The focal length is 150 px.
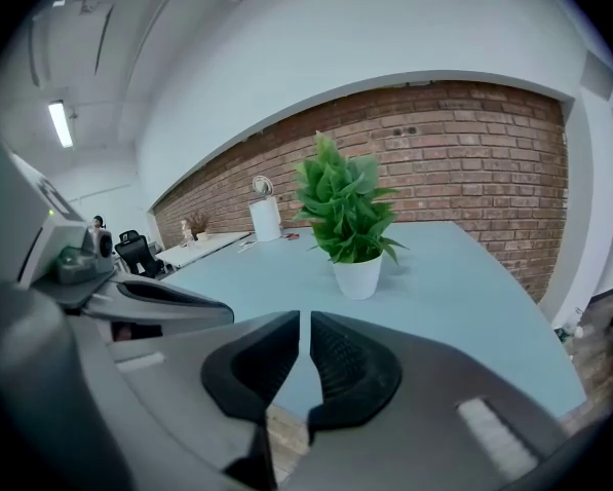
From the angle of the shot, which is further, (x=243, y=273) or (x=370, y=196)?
(x=243, y=273)

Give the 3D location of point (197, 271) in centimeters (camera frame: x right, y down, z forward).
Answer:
(-47.6, 11.9, 59.5)

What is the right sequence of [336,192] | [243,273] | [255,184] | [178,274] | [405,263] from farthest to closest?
[255,184], [178,274], [243,273], [405,263], [336,192]

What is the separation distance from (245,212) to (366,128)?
3.223 ft

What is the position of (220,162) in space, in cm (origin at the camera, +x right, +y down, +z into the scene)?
(-71.5, -68.0, 108.6)

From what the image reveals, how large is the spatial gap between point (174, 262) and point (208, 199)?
0.78 metres

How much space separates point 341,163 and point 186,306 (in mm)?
242

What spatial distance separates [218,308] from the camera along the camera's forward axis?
0.343 feet

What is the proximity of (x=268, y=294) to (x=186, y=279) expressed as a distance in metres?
0.42

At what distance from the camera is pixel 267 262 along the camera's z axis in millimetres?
561

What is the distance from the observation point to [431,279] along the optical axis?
11.40 inches

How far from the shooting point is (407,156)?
57.9cm

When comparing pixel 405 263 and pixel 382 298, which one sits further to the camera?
pixel 405 263

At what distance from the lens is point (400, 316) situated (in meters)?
0.23

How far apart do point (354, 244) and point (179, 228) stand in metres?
2.63

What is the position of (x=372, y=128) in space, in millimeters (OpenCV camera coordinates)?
(315, -551, 595)

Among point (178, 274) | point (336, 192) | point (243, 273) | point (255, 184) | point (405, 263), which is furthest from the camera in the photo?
point (255, 184)

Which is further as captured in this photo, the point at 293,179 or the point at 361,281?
the point at 293,179

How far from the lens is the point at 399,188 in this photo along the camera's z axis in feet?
2.13

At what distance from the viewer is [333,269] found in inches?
16.97

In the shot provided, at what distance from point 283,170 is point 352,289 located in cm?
83.5

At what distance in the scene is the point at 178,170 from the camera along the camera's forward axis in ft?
3.96

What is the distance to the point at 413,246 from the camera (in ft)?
1.48
